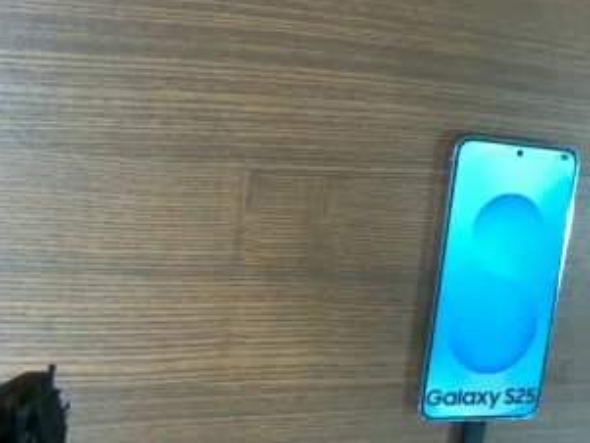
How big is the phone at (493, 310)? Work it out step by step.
Physical span: about 14.5 cm
Edge pixels: (478, 418), (519, 143)
Span in pixels = sqrt((519 - 478)^2 + (418 - 143)^2) = 278 px
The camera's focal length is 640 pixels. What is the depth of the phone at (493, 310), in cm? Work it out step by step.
Depth = focal length * physical span / span in pixels = 640 * 14.5 / 278 = 33.4 cm
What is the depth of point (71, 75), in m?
0.261
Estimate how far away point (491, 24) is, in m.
0.314
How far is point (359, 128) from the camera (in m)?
0.301
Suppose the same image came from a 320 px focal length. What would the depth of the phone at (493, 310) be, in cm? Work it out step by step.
Depth = focal length * physical span / span in pixels = 320 * 14.5 / 278 = 16.7 cm
